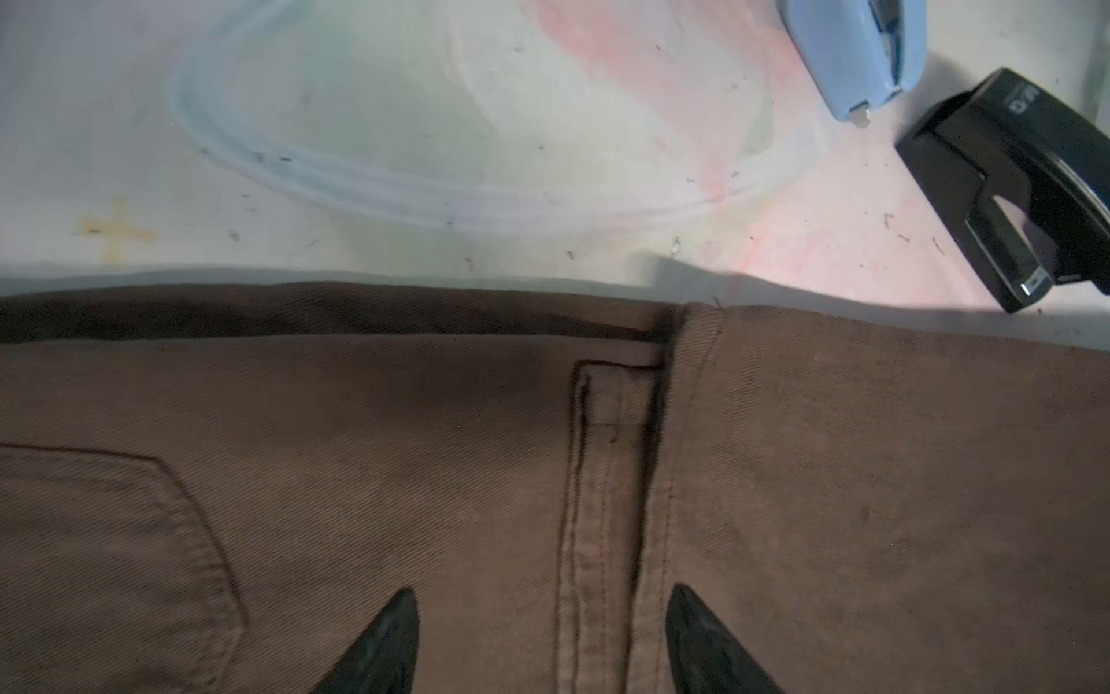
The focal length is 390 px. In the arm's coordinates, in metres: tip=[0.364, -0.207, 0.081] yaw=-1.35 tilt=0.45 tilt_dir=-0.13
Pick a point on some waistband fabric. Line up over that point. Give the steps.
Waistband fabric: at (840, 482)
Where the gripper would land: (515, 520)
Error right in the image ≈ 0.141 m
Error up in the image ≈ 0.005 m
Image right, in the arm's axes = (cos(yaw), sin(yaw)) = (cos(-1.35), sin(-1.35)) = (0.219, -0.976)
Image up, in the arm's axes = (-sin(yaw), cos(yaw)) = (0.976, 0.219)
Move = error right × image right + error up × image up = 0.141 × (0.219, -0.976) + 0.005 × (0.976, 0.219) = (0.036, -0.137) m
Goal = tip + move = (0.364, -0.207) + (0.036, -0.137) = (0.400, -0.344) m
Length of the move = √(0.036² + (-0.137)²) = 0.142 m
Lined up to begin with (within 0.02 m)? 0.142 ≥ 0.02, so no
